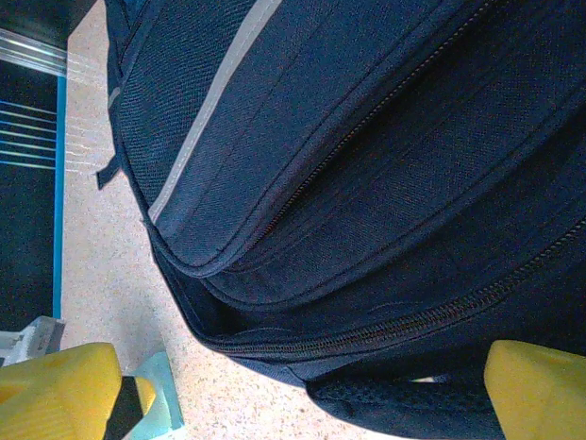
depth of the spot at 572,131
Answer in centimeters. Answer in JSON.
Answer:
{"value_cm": 10.4}
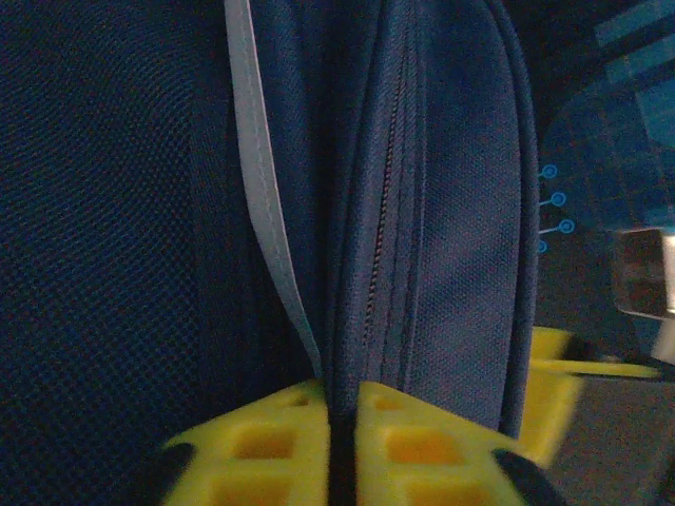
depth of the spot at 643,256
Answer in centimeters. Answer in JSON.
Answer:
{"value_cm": 19.7}
